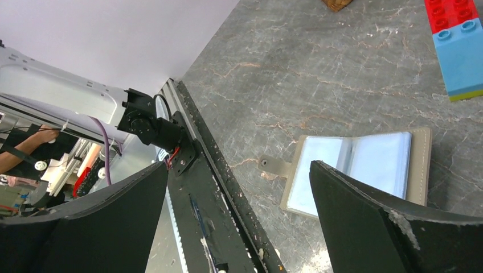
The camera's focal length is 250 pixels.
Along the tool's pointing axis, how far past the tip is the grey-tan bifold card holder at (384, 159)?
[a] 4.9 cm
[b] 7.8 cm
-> a
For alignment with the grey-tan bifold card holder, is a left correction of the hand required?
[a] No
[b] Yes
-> a
